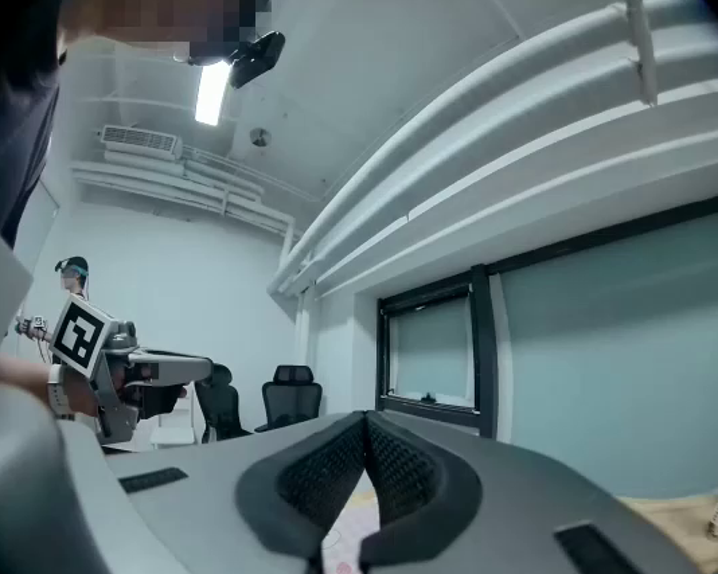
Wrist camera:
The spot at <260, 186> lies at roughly 2.2 m from the camera.
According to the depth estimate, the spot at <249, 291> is 2.2 m from the camera.
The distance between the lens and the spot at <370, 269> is 1.6 m.
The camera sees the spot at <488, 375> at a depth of 0.9 m.
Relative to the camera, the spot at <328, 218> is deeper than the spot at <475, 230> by 0.2 m.
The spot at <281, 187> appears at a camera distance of 2.2 m.
